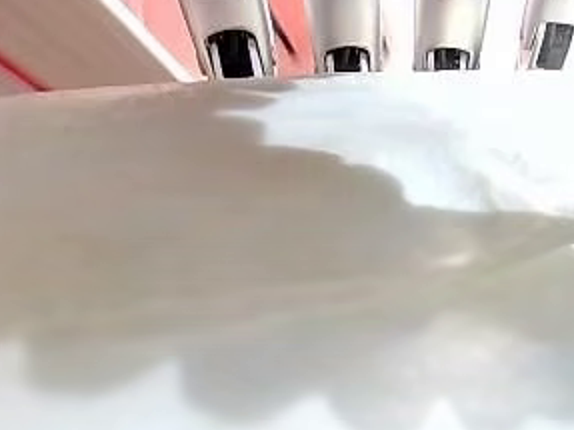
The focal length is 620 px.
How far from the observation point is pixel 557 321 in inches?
3.99

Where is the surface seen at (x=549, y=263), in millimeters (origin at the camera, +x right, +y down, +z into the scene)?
(47, 9, 107)

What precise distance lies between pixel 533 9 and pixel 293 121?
0.057 m

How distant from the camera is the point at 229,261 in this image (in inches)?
4.26

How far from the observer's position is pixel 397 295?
0.106 metres

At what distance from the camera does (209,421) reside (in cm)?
9.4

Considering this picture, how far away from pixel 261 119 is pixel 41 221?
1.58 inches

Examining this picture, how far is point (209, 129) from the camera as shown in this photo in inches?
4.67

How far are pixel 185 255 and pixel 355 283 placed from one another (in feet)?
0.094

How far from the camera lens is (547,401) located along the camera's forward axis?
9.5cm

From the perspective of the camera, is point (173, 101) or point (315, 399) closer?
point (315, 399)

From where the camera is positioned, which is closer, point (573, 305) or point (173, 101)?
point (573, 305)

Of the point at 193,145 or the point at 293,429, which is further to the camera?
the point at 193,145

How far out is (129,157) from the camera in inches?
4.53

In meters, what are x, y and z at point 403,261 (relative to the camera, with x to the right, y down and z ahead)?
(0.020, 0.008, 0.109)

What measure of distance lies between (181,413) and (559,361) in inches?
2.37

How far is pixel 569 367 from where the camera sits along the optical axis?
0.098 m

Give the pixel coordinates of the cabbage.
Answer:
[245,397]
